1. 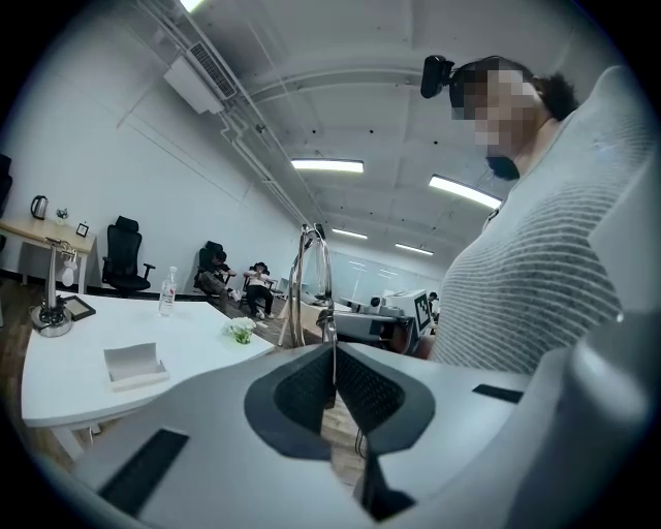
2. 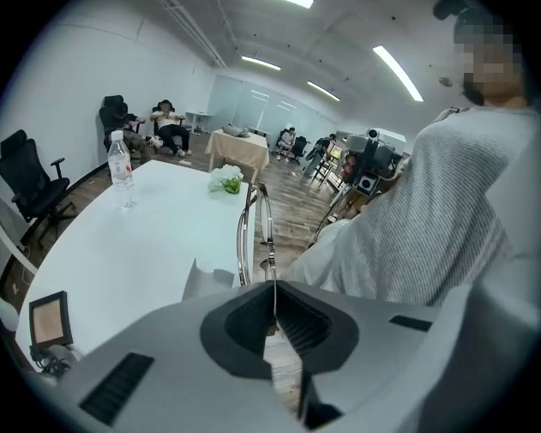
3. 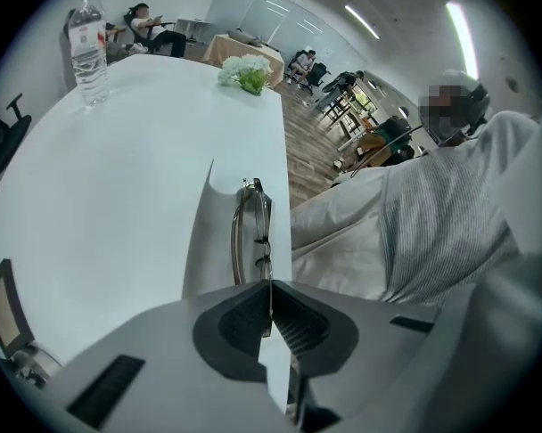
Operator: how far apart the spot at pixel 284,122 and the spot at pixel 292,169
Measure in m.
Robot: 0.94 m
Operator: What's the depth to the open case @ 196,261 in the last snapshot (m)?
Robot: 0.13 m
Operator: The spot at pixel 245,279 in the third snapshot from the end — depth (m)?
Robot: 3.41 m
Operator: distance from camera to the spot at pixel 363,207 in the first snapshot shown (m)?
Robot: 4.69 m
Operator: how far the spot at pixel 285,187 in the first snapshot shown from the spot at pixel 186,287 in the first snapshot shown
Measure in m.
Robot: 3.20 m
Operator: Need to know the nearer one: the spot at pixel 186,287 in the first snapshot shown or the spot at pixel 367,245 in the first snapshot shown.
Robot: the spot at pixel 186,287 in the first snapshot shown
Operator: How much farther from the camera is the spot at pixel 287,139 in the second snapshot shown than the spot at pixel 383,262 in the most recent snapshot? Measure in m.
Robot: 4.07 m
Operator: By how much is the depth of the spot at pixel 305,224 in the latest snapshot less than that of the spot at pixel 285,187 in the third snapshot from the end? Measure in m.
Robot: 3.22 m
